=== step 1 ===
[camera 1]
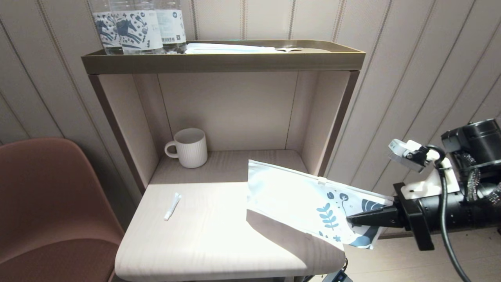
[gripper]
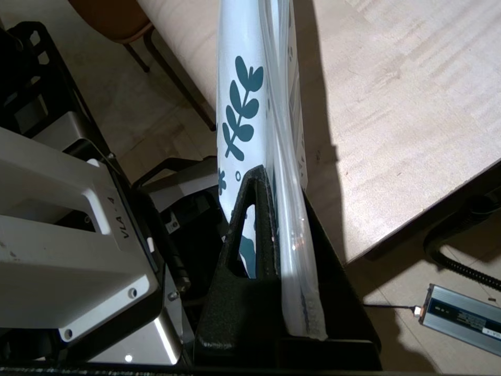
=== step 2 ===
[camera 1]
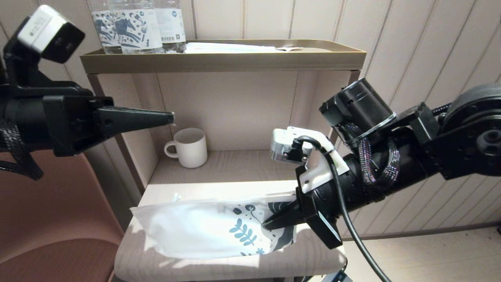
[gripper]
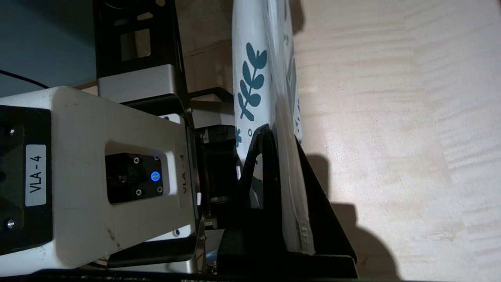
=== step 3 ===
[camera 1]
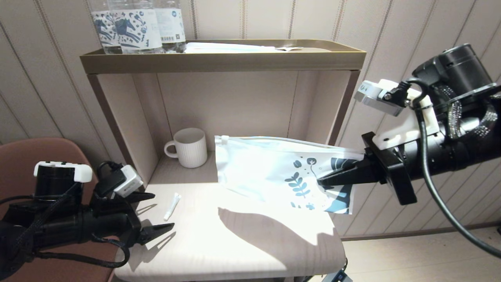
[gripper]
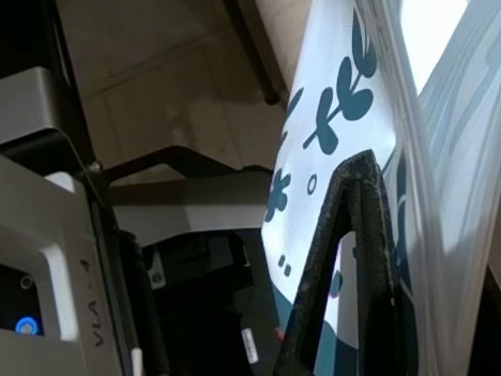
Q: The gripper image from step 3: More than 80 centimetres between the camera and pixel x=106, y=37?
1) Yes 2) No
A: 1)
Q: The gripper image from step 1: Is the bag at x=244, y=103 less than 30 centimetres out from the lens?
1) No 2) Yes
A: 2)
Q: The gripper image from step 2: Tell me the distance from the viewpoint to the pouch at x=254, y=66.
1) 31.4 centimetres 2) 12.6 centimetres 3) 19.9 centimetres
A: 2)
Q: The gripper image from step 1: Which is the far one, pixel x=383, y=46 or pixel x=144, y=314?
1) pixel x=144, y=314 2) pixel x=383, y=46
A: 1)
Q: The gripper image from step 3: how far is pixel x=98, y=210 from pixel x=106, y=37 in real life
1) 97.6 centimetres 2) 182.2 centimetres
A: 1)
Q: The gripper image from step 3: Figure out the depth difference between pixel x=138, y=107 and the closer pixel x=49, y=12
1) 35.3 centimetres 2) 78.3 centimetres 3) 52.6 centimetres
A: 2)
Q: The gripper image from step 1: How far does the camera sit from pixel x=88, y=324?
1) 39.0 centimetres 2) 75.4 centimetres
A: 1)
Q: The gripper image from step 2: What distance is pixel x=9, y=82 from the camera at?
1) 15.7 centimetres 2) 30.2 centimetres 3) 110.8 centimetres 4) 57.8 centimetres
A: 3)
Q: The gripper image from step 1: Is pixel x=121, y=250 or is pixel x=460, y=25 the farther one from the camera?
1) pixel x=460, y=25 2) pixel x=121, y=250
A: 2)
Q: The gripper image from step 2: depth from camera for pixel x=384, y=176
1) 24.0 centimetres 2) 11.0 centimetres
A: 1)
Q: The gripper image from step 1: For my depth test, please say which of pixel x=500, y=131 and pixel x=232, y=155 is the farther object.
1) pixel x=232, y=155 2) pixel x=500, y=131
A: 2)
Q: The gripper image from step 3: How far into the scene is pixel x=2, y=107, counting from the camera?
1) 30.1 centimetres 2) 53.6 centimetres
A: 2)
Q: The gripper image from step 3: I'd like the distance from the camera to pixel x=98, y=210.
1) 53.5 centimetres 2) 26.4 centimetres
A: 1)
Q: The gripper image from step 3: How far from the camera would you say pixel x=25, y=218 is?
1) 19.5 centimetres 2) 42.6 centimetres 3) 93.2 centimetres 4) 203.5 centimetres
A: 2)
